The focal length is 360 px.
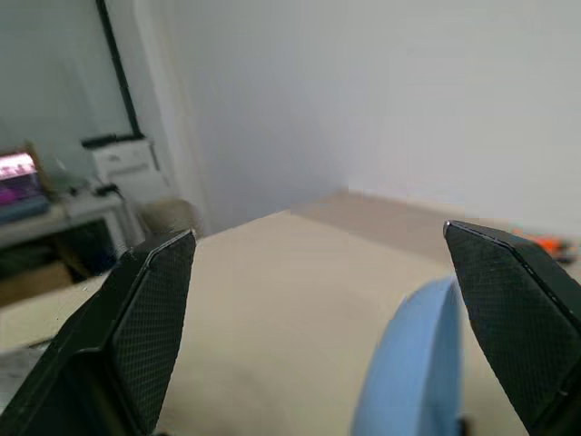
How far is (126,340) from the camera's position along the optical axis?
2.39 inches

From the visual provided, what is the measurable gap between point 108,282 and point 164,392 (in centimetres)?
2.8

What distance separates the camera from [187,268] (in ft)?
0.31

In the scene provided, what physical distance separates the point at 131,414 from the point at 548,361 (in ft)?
0.24

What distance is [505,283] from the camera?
7.4cm

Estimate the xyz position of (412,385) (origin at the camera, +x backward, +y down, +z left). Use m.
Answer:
(-0.143, 0.067, -0.051)

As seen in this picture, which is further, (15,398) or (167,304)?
(167,304)

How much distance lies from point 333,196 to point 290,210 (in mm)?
123

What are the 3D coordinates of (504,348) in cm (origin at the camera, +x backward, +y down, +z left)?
(-7.5, 2.8, -4.6)

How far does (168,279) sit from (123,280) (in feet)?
0.04

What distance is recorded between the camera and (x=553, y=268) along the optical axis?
6.8 centimetres

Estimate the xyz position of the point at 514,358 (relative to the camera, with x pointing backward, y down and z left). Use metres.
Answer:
(-0.072, 0.028, -0.046)

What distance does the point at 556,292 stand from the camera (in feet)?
0.20

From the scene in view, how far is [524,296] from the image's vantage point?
6.8 centimetres

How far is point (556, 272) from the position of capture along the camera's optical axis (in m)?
0.07

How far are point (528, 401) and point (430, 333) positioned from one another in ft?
0.32

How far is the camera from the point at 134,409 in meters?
0.06

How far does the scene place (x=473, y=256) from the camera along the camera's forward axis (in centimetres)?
8.7

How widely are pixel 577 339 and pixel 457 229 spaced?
42 millimetres
